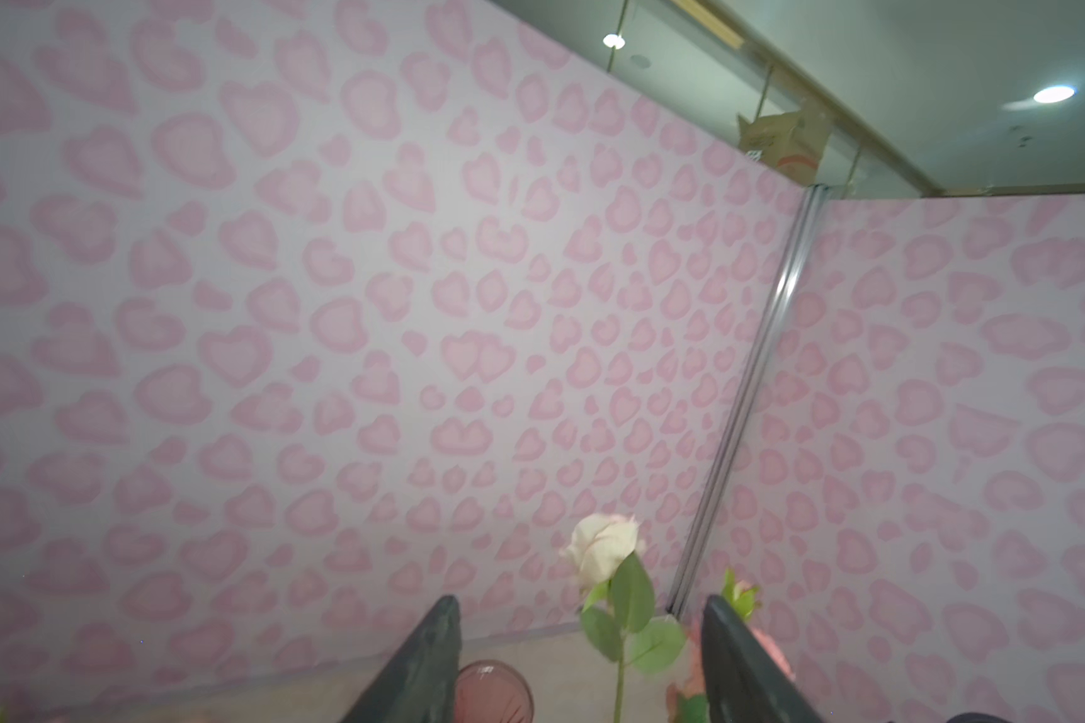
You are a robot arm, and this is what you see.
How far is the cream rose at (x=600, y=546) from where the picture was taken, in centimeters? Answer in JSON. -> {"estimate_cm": 37.9}
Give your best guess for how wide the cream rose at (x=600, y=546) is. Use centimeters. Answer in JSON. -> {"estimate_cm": 6.1}
